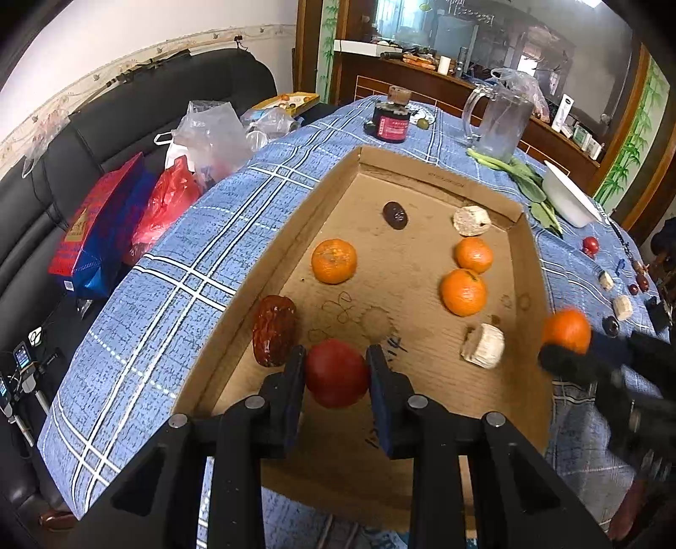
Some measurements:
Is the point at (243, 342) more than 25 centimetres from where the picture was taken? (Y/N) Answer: N
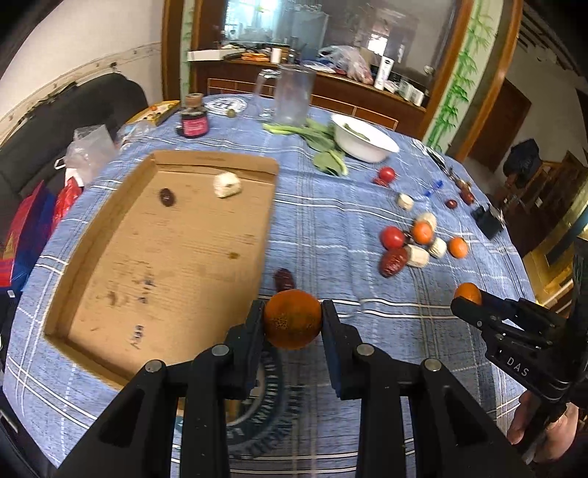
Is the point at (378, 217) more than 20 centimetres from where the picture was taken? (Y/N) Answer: Y
